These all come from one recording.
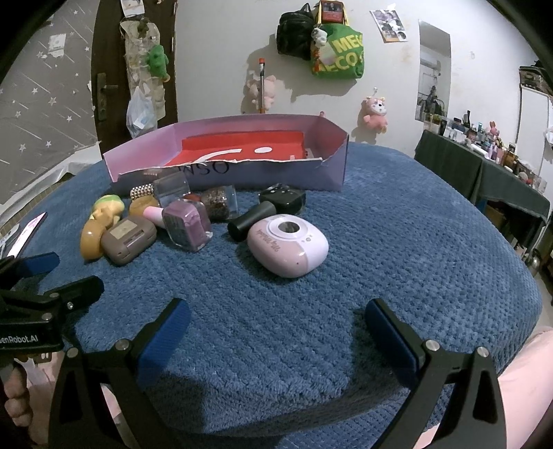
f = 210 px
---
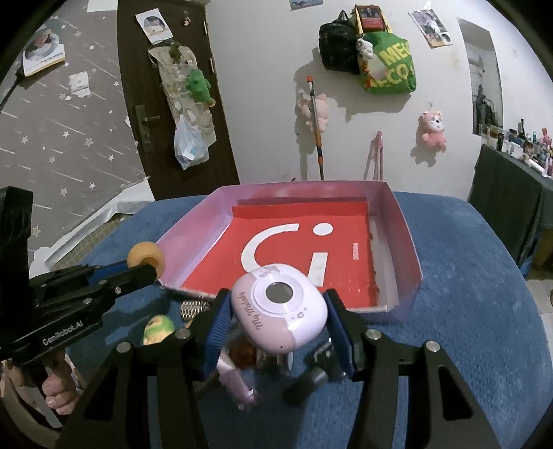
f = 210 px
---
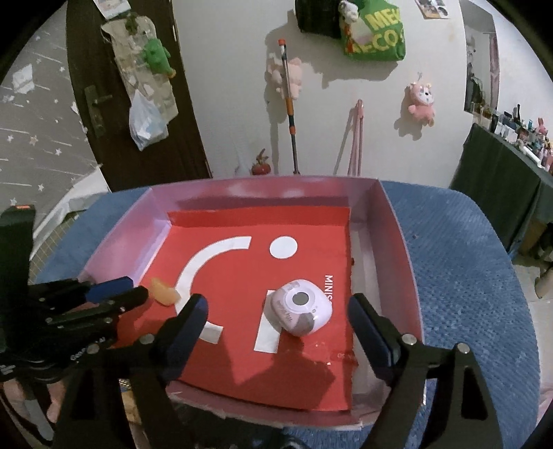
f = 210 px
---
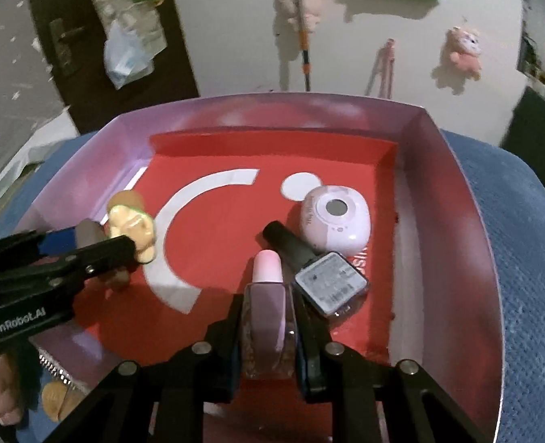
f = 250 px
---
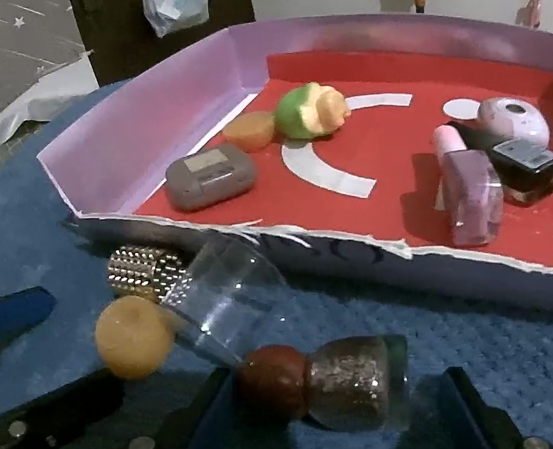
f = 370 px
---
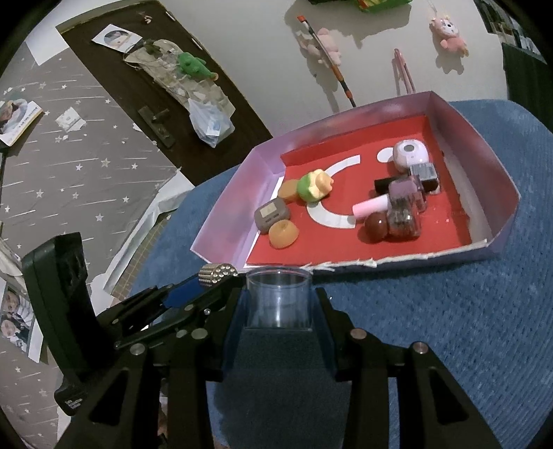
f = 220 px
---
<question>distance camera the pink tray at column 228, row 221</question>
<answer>roughly 299 millimetres</answer>
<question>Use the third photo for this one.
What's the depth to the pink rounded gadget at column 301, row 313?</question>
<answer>roughly 163 millimetres</answer>
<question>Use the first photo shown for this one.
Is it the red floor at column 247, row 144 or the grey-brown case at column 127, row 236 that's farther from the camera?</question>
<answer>the red floor</answer>
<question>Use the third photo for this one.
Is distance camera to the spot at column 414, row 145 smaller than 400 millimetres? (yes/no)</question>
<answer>no</answer>
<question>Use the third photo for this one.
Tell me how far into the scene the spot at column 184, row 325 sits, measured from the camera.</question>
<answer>roughly 84 millimetres</answer>
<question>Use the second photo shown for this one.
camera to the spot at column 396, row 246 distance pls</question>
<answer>roughly 241 millimetres</answer>
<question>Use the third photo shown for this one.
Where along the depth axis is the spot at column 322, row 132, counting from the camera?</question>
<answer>roughly 1147 millimetres</answer>
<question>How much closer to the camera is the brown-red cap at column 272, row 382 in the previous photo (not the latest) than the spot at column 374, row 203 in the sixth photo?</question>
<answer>91 millimetres</answer>
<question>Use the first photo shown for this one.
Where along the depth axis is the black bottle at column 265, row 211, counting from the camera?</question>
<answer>roughly 173 millimetres</answer>
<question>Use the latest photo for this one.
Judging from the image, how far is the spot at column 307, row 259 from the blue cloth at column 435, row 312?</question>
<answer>roughly 141 millimetres</answer>
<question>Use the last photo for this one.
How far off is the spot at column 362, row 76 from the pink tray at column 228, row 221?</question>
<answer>roughly 1247 millimetres</answer>
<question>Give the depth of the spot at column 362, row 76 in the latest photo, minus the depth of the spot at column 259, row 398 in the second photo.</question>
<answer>820 millimetres</answer>
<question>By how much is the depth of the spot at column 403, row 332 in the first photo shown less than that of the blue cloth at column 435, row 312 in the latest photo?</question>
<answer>49 millimetres</answer>
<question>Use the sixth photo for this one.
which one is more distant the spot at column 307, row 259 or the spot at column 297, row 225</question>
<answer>the spot at column 297, row 225</answer>
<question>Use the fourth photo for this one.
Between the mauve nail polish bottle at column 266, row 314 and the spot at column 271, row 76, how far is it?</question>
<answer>roughly 1348 millimetres</answer>
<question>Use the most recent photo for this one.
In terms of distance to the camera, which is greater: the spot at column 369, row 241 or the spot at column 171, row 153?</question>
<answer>the spot at column 171, row 153</answer>
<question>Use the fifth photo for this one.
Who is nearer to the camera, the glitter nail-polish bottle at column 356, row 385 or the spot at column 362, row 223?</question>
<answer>the glitter nail-polish bottle at column 356, row 385</answer>
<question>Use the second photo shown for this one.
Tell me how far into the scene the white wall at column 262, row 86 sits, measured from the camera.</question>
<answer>roughly 1150 millimetres</answer>
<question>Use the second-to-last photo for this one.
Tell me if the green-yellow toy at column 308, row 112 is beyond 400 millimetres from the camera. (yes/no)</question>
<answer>no</answer>
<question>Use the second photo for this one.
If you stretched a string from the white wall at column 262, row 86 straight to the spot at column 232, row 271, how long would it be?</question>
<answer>roughly 1373 millimetres</answer>
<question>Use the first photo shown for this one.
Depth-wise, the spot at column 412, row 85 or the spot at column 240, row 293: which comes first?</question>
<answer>the spot at column 240, row 293</answer>
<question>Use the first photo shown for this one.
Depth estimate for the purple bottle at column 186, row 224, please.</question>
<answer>roughly 140 millimetres</answer>
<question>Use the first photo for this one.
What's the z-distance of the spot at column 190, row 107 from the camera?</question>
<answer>roughly 1261 millimetres</answer>
